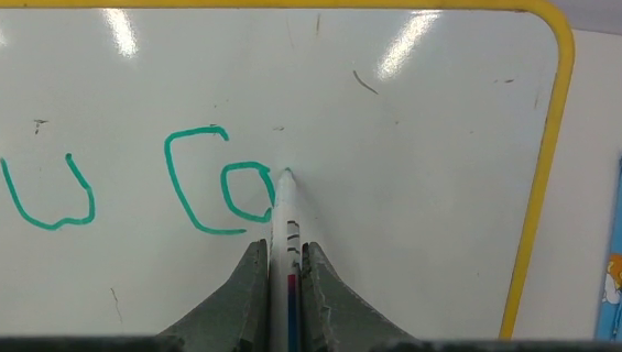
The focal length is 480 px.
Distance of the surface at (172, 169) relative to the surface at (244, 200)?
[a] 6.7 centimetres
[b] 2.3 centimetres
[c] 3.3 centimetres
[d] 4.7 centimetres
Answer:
c
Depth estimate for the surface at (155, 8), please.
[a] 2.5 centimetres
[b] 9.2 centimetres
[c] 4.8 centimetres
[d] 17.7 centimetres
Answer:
d
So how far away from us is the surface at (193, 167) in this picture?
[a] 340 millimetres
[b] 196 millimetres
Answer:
b
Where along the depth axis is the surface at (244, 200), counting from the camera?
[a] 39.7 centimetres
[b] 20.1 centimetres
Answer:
b
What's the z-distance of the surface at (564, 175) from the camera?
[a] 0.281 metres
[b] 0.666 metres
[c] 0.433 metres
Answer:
c
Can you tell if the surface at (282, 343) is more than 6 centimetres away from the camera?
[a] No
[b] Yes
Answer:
b
